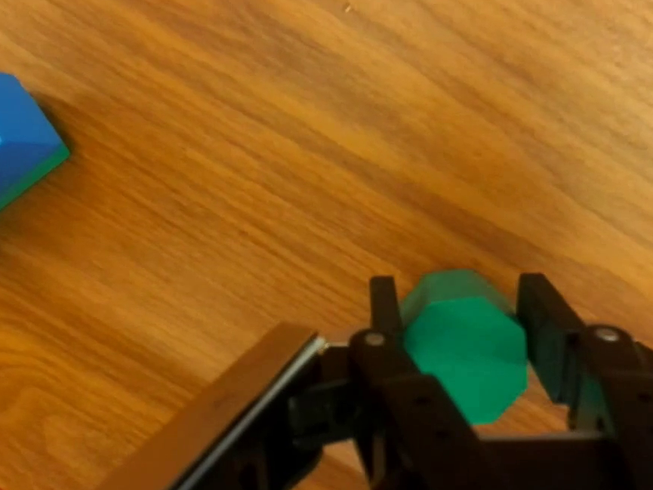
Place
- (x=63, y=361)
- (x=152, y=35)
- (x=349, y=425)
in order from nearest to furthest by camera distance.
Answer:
(x=349, y=425) < (x=152, y=35) < (x=63, y=361)

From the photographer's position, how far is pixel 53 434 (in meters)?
0.248

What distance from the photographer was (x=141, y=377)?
235 millimetres

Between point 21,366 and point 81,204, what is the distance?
0.077 metres

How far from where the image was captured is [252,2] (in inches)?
7.98

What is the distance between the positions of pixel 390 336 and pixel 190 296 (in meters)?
0.120

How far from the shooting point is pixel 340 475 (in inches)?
8.88

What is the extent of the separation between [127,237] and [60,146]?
4.1cm

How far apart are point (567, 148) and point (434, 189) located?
0.048 meters

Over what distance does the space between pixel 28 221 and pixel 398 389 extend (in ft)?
0.636

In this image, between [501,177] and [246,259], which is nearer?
[501,177]

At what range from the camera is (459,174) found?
0.197 meters

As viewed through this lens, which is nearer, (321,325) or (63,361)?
(321,325)

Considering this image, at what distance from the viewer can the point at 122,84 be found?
0.218 meters

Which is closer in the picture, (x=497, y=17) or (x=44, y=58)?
(x=497, y=17)

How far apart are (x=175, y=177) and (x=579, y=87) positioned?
0.151 meters

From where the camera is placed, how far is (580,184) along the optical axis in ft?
0.618

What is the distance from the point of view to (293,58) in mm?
203

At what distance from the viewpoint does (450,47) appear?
0.625ft

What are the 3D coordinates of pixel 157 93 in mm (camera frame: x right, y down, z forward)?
(-63, -57, 215)

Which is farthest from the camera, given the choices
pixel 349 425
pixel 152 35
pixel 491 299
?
pixel 152 35

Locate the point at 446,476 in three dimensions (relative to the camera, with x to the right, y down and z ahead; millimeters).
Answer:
(16, 32, 74)

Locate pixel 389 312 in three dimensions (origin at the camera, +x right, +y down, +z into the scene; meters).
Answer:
(0.016, 0.017, 0.141)
